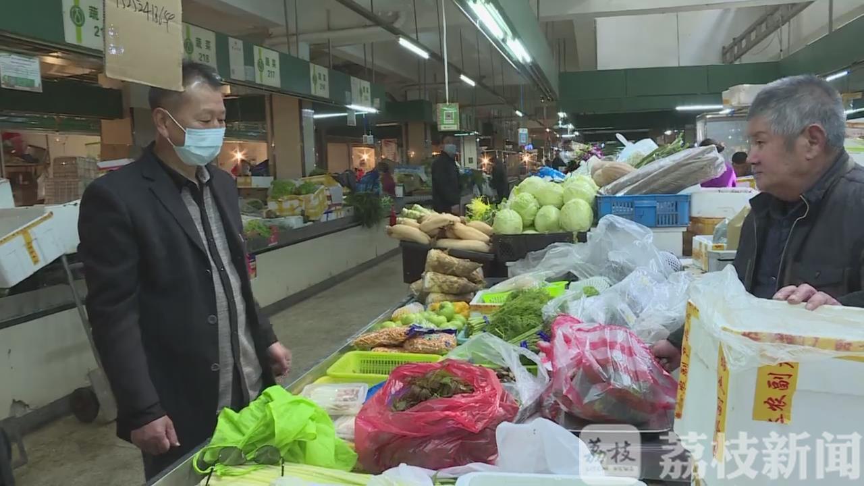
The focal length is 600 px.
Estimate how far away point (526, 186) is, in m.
3.824
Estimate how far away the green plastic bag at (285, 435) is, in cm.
140.1
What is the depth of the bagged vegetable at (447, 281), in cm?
326.6
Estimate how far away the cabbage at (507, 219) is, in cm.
359.8
